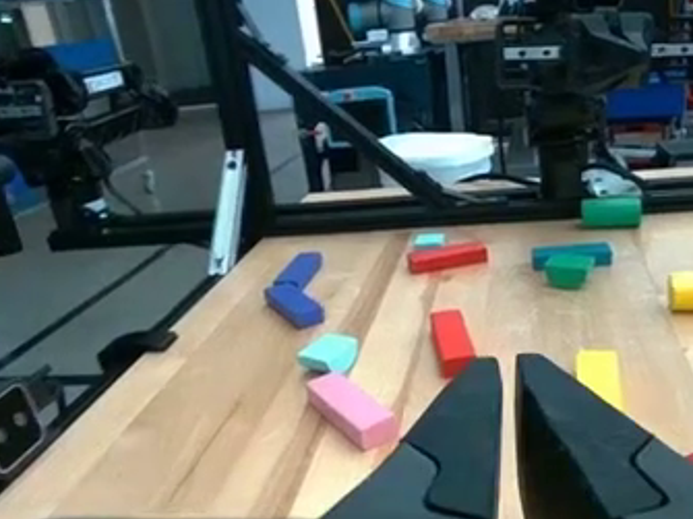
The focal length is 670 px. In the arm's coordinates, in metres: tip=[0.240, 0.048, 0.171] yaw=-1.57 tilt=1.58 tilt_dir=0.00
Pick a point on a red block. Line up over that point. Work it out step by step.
Red block: at (452, 342)
Where the gripper would land: below the image
Gap right in the image ~ -0.026 m
Gap up in the image ~ 0.332 m
Image right, in the arm's axes = (cos(yaw), sin(yaw)) = (cos(-1.57), sin(-1.57)) = (0.001, -1.000)
Image up, in the arm's axes = (-sin(yaw), cos(yaw)) = (1.000, 0.001)
Move = gap right * image right + gap up * image up = -0.026 * (0.001, -1.000) + 0.332 * (1.000, 0.001) = (0.332, 0.026) m
Goal = tip + move = (0.240, 0.048) + (0.332, 0.026) = (0.572, 0.074) m
Length of the move = sqrt(0.332**2 + 0.026**2) = 0.333 m
Lined up to begin with (within 0.02 m)? 0.333 >= 0.02, so no
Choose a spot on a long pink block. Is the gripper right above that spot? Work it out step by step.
Long pink block: at (356, 414)
Where the gripper would land: below the image
Gap right in the image ~ -0.085 m
Gap up in the image ~ 0.252 m
Image right, in the arm's axes = (cos(yaw), sin(yaw)) = (cos(-1.57), sin(-1.57)) = (0.001, -1.000)
Image up, in the arm's axes = (-sin(yaw), cos(yaw)) = (1.000, 0.001)
Move = gap right * image right + gap up * image up = -0.085 * (0.001, -1.000) + 0.252 * (1.000, 0.001) = (0.252, 0.085) m
Goal = tip + move = (0.240, 0.048) + (0.252, 0.085) = (0.492, 0.133) m
Length of the move = sqrt(0.252**2 + 0.085**2) = 0.266 m
Lined up (within 0.02 m)? 0.266 >= 0.02, so no
